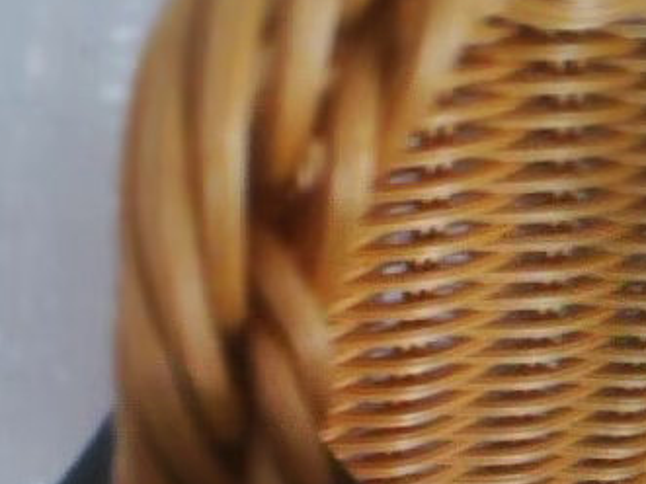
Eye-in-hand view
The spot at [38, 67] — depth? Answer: ~16.2 cm.
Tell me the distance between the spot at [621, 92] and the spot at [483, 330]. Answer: ~4.2 cm.
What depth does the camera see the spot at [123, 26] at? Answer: ~16.4 cm.
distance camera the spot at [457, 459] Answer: ~17.1 cm.
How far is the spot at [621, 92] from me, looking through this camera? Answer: ~16.0 cm.
